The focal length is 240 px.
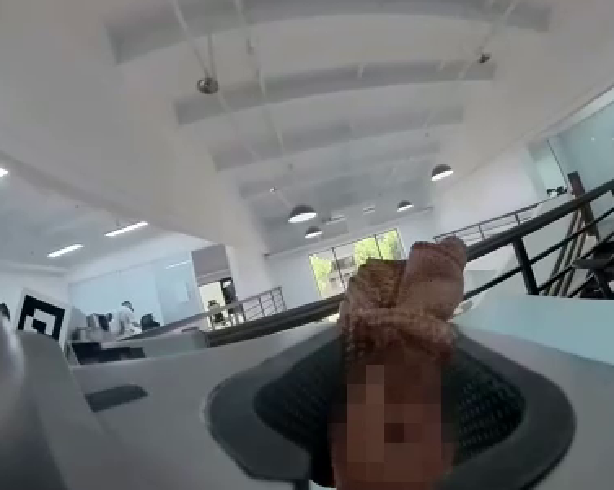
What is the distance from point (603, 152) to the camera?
219.9 centimetres

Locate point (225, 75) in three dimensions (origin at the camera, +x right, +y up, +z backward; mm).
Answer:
(-1224, 2152, -2911)

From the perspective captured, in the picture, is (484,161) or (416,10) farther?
(484,161)

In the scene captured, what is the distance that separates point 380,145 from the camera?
515.0 centimetres

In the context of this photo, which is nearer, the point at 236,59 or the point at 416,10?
the point at 416,10

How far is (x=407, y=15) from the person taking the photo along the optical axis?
1.938 meters

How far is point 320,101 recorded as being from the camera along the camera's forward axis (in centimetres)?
363.9

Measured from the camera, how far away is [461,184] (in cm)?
565.7

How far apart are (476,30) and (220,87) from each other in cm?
380.4

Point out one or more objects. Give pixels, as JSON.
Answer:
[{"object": "bunched reddish-brown cloth", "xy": [398, 301]}]

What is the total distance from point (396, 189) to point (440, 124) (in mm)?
2818

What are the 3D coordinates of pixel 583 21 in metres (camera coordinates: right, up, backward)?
(3.505, 3.017, -1.019)

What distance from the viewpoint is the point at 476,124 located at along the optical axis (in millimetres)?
4162

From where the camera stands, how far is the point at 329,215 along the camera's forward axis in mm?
7368

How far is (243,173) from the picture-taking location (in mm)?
5252

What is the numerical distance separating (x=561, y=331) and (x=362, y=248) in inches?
282.85

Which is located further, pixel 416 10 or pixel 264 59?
pixel 264 59

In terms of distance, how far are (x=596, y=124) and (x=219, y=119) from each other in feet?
23.012
